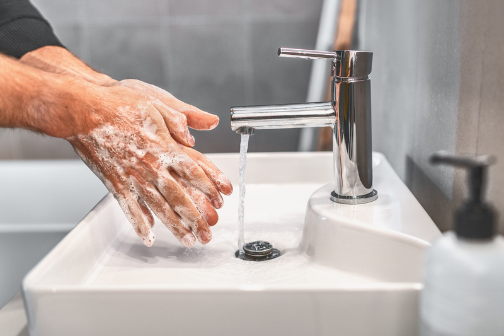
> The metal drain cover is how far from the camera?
0.797 m
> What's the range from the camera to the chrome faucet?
0.775 m
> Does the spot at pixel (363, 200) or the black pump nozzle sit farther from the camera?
the spot at pixel (363, 200)
